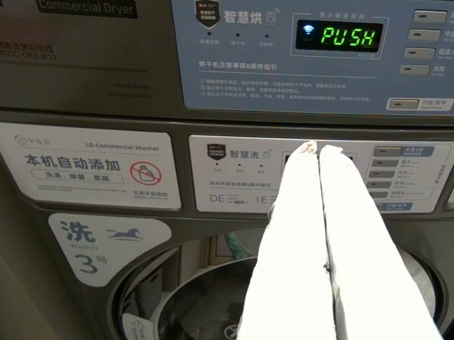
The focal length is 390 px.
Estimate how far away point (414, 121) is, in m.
0.373
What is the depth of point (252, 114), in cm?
35.9
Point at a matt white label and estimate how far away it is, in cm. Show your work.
Location: (85, 166)
Opposite edges: (3, 158), (175, 173)
Span in the image = √((175 - 3)² + (173 - 158)²) = 173 px
True span ≈ 18.6 cm
Depth = focal length · true span / span in the image = 390 · 18.6 / 173 = 41.9 cm
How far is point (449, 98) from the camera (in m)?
0.359
